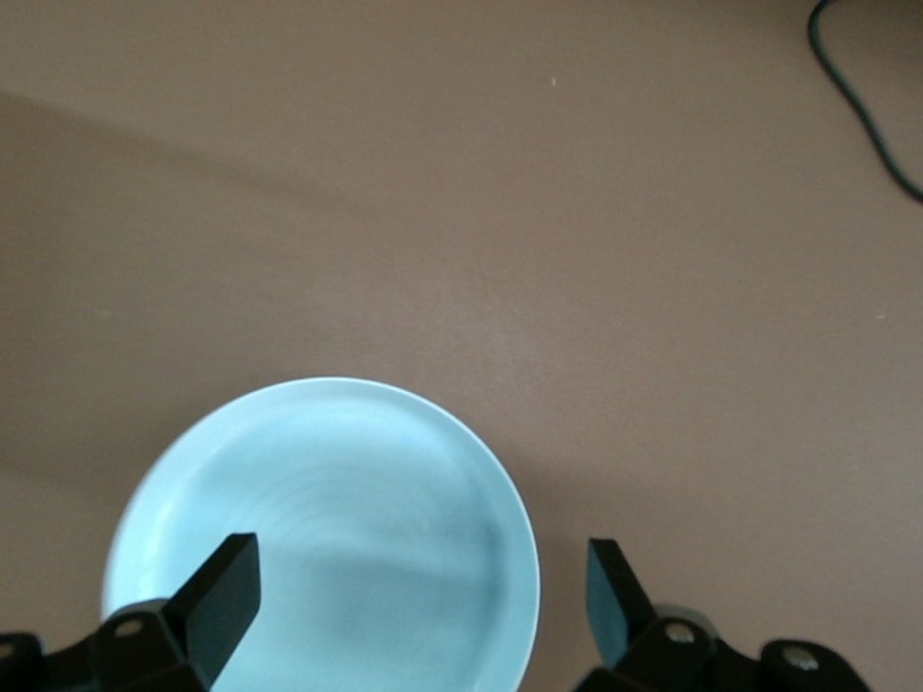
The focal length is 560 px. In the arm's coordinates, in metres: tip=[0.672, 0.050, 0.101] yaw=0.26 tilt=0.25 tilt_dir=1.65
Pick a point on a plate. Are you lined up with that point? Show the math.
Plate: at (385, 515)
Where the gripper would land: (430, 504)
Gap right in the picture: about -0.020 m
Gap up in the picture: about -0.005 m
Picture right, in the arm's axes = (cos(yaw), sin(yaw)) = (cos(0.26), sin(0.26)) = (0.966, 0.257)
Picture up, in the arm's axes = (-sin(yaw), cos(yaw)) = (-0.257, 0.966)
Move = gap right * picture right + gap up * picture up = -0.020 * (0.966, 0.257) + (-0.005) * (-0.257, 0.966) = (-0.018, -0.010) m
Target = tip + move = (0.672, 0.050) + (-0.018, -0.010) = (0.654, 0.040) m
Length of the move = sqrt((-0.018)^2 + (-0.010)^2) = 0.021 m
Lined up (within 0.02 m)? 0.021 >= 0.02, so no
